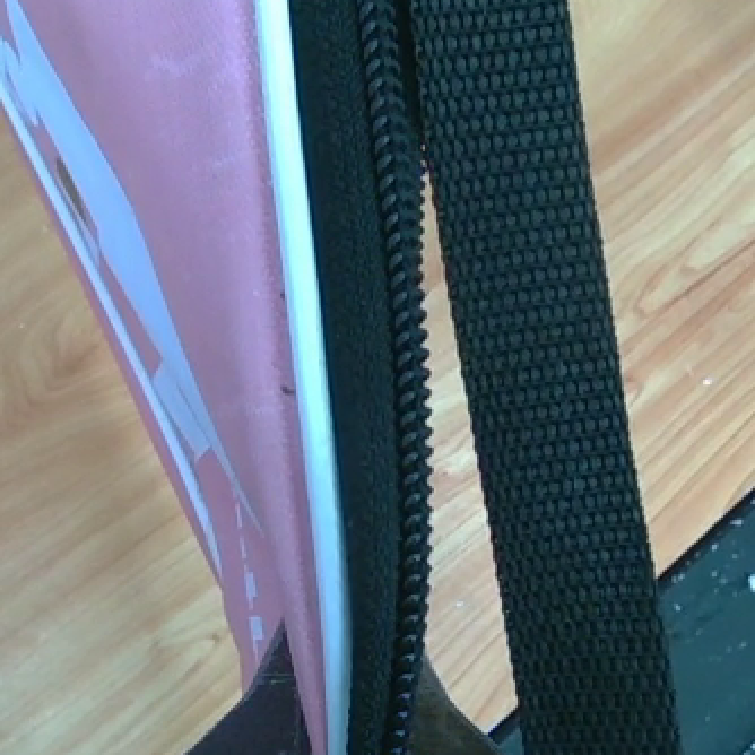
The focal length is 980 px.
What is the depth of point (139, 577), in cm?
29.3
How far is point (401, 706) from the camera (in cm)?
9.0
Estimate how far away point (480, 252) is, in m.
0.105
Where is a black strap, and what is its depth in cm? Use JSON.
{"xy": [500, 102], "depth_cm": 10.1}
